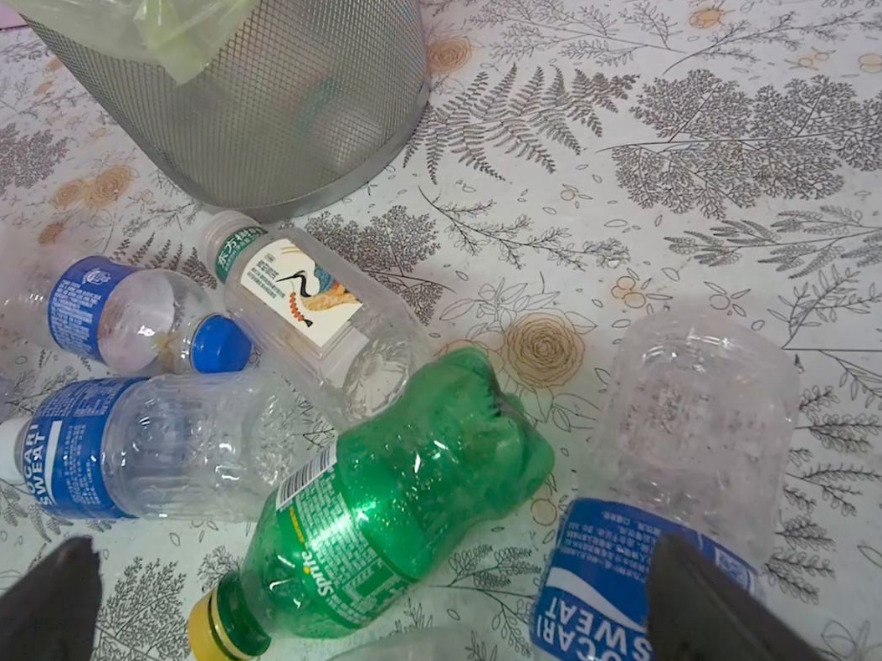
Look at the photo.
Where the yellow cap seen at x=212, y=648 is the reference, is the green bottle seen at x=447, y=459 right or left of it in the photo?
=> right
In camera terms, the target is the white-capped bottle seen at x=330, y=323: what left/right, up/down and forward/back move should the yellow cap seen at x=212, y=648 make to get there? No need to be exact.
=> 45 mm to the right; 119 mm up; 21 mm forward
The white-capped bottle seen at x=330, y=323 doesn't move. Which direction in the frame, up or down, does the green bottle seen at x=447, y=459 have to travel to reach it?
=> up
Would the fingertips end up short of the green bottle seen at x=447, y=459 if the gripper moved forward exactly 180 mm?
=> no
